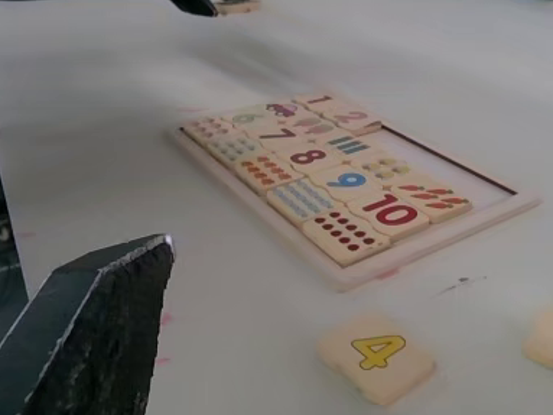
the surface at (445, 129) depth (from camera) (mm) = 386
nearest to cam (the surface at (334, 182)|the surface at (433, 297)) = surface at (433, 297)
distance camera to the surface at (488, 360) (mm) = 203
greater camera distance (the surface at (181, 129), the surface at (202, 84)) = surface at (202, 84)
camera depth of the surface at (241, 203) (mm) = 314
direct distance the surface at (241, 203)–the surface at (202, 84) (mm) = 201
